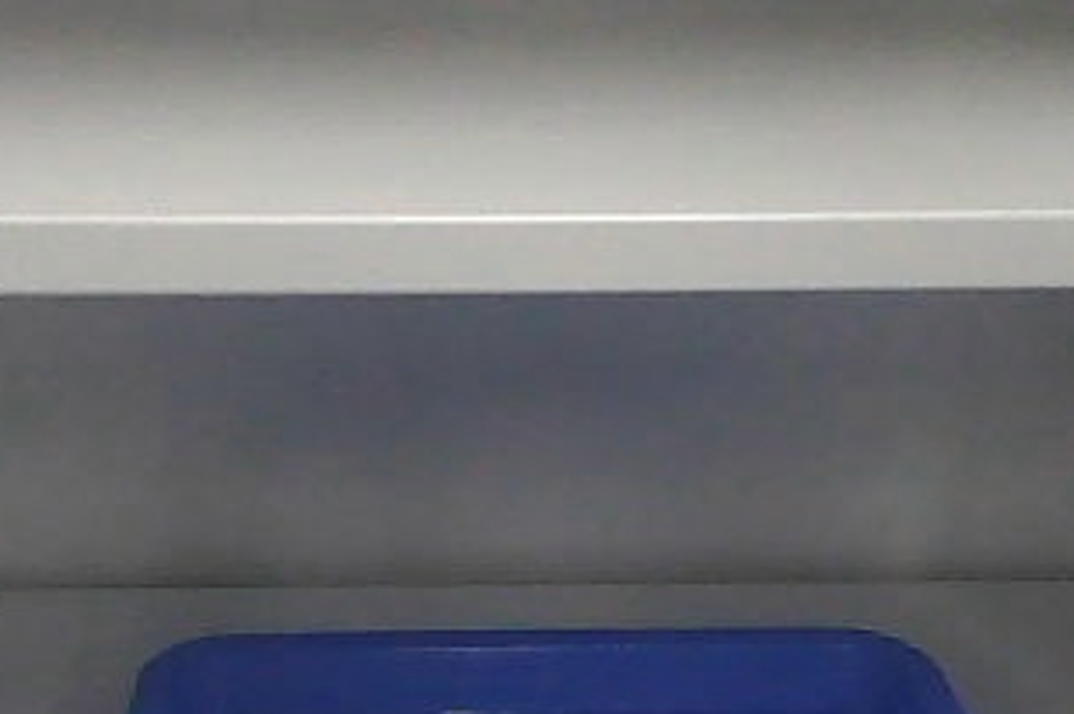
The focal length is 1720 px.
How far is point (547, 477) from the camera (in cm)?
84.8
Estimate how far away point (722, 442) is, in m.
0.838
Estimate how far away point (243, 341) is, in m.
0.809
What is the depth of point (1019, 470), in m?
0.849
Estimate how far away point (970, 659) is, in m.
0.783
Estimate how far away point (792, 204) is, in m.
0.420
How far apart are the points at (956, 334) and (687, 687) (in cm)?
23.0
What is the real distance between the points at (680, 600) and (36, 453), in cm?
31.8
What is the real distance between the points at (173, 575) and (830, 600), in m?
0.322
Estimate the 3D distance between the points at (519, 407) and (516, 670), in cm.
15.5
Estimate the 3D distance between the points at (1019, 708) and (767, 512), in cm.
16.5
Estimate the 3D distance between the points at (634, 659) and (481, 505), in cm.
15.2
